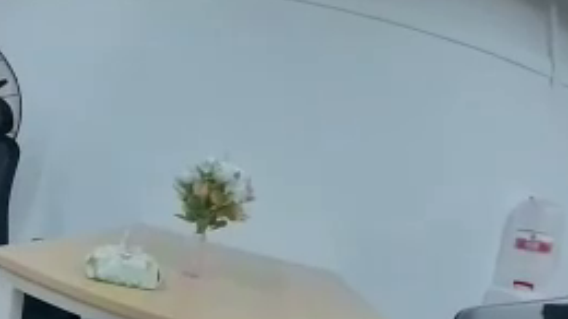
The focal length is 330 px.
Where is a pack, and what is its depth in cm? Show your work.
Position in the image: (125, 265)
Opposite edges: (86, 258), (161, 271)
Size in the image = sqrt((161 - 86)^2 + (271 - 258)^2) = 76 px
Real size: about 16.7 cm
Distance from the camera = focal length * real size / size in the image = 330 * 16.7 / 76 = 72.5 cm
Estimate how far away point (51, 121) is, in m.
1.70
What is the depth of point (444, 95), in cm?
161.4
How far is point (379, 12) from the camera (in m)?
1.67
